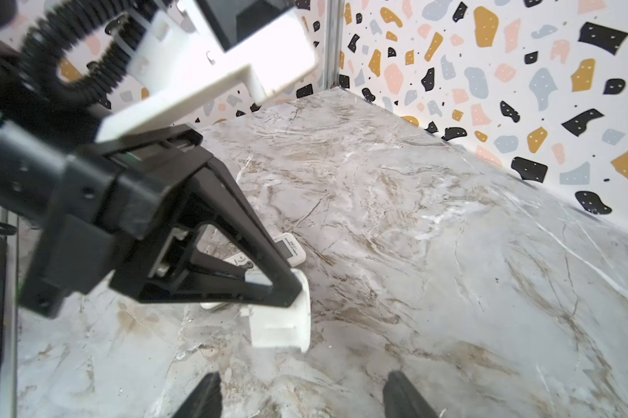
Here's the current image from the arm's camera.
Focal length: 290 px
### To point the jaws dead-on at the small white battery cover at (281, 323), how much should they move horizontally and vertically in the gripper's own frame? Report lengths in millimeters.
11 millimeters to the left, 34 millimeters down

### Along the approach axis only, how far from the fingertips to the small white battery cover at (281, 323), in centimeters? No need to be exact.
6 centimeters

